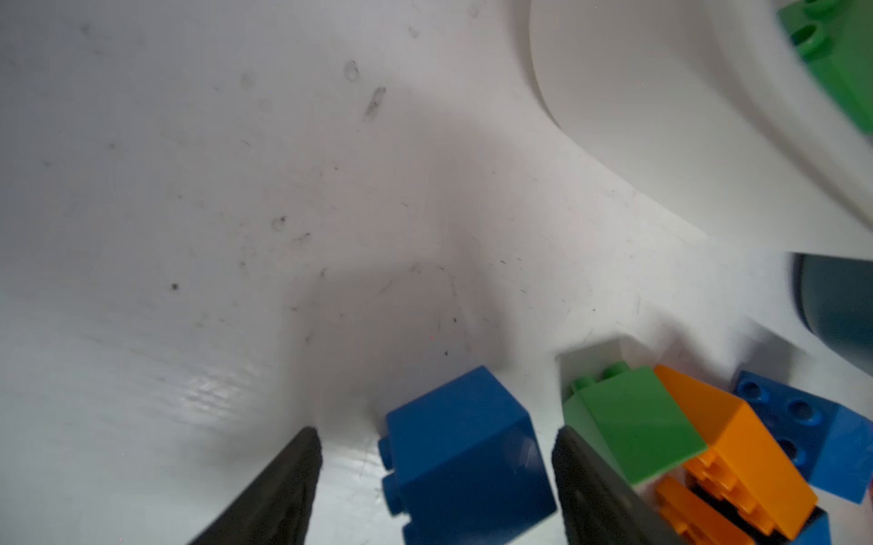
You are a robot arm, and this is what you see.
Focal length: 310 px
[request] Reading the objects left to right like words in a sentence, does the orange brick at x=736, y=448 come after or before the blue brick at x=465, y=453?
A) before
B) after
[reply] B) after
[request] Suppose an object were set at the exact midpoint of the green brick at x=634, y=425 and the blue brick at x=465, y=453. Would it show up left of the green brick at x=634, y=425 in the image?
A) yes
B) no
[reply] A) yes
